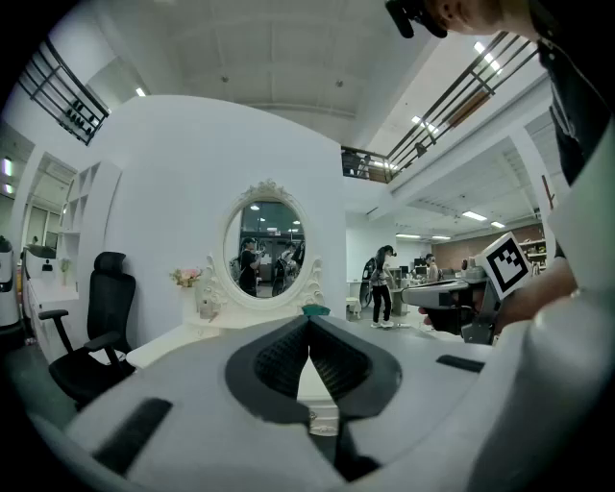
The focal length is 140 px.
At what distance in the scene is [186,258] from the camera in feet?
2.17

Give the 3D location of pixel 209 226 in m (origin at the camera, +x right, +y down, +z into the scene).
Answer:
(-0.543, -0.103, 0.711)

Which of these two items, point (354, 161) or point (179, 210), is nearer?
point (179, 210)

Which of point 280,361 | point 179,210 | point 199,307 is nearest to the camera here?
point 280,361

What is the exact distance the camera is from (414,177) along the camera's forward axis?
2.30 meters

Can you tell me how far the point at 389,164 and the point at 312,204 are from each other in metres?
3.43

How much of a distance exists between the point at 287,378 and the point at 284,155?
1041 millimetres

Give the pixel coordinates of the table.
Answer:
(183,342)

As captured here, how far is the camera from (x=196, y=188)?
0.72 metres

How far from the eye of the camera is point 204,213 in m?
0.71

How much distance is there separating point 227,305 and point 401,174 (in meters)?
3.57

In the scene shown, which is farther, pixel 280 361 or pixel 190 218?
pixel 190 218

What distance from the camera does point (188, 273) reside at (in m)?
0.59

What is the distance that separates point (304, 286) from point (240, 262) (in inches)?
14.93

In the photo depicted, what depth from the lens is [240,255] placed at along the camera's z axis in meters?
0.78

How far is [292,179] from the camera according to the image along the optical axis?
2.754 feet

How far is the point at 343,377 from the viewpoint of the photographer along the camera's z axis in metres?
0.07

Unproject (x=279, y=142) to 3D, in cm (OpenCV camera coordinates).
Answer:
(-20.0, -69.8, 86.4)
